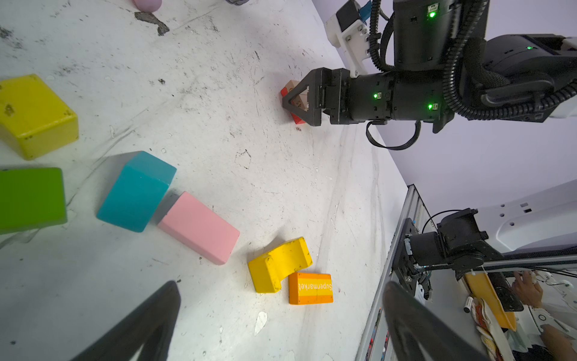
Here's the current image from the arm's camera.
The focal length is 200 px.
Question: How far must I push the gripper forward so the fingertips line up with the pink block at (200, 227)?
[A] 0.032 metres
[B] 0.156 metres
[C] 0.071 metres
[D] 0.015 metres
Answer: C

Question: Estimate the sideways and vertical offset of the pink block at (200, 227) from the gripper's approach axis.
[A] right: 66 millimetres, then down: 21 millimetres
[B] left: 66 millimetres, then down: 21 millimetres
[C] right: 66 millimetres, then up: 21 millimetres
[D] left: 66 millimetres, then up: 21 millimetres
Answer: B

